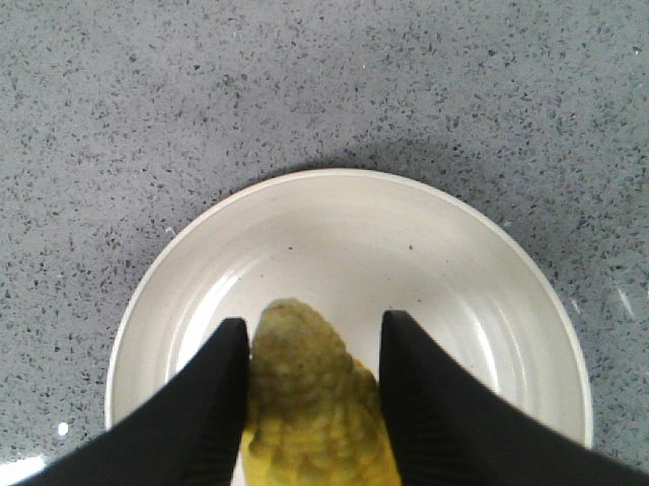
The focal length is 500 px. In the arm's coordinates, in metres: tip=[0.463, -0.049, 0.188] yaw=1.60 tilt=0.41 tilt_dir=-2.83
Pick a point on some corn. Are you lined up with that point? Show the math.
Corn: at (314, 432)
Going straight down, the gripper lands at: (315, 351)
Error right in the image: about 0.001 m
Error up in the image: about -0.015 m
Image right, in the arm's axes = (cos(yaw), sin(yaw)) = (cos(1.60), sin(1.60)) = (-0.029, 1.000)
Image up, in the arm's axes = (-sin(yaw), cos(yaw)) = (-1.000, -0.029)
Move = error right * image right + error up * image up = 0.001 * (-0.029, 1.000) + (-0.015) * (-1.000, -0.029) = (0.015, 0.001) m
New position = tip + move = (0.463, -0.049) + (0.015, 0.001) = (0.478, -0.048) m
Length of the move = sqrt(0.015^2 + 0.001^2) = 0.015 m
Lined up (within 0.02 m)? 0.015 < 0.02, so yes
